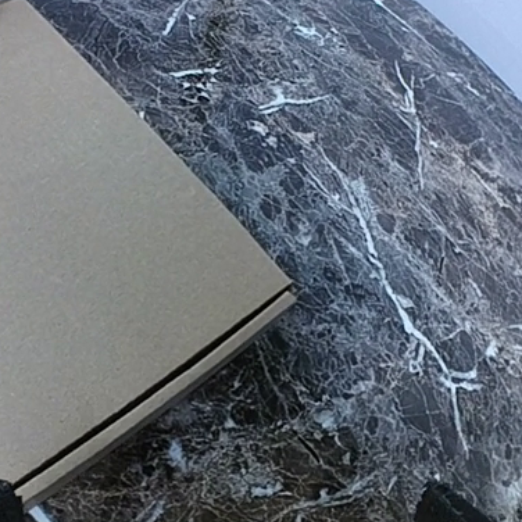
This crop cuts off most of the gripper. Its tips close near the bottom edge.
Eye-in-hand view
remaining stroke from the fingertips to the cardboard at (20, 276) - 9.8 cm
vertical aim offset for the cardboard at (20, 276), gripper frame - up by 1.0 cm
